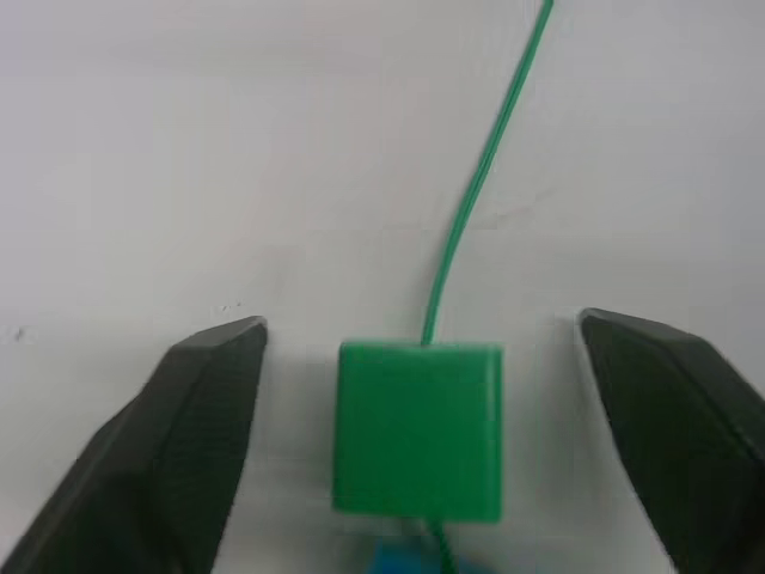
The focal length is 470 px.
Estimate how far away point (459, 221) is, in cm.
11.4
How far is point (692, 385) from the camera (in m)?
0.065
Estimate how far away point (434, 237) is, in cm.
12.1
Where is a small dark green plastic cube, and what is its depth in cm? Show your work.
Location: (418, 428)
Edges: (416, 517), (421, 346)
Apparent span = √((421 - 416)² + (517 - 346)²) = 171 px
Actual span ≈ 2.8 cm
Distance from the camera = focal length · actual span / apparent span = 470 · 2.8 / 171 = 7.7 cm
